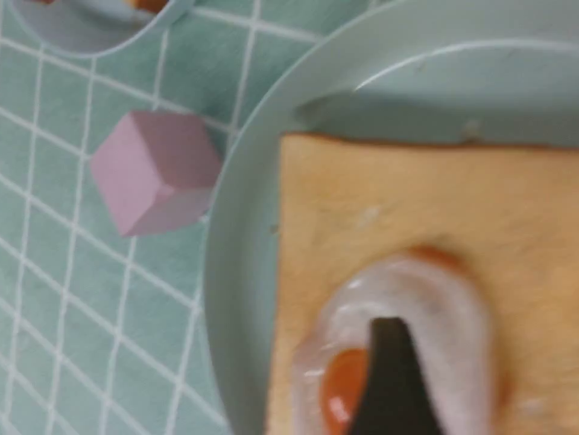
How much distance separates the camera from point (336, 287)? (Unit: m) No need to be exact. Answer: ~0.17 metres
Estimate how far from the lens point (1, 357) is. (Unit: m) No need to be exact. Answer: ~0.37 metres
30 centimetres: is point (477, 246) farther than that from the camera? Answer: no
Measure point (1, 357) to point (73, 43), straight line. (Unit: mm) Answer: ~229 millimetres
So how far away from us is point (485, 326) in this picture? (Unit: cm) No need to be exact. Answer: ~14 centimetres
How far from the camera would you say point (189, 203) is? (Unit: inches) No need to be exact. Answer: ~9 inches
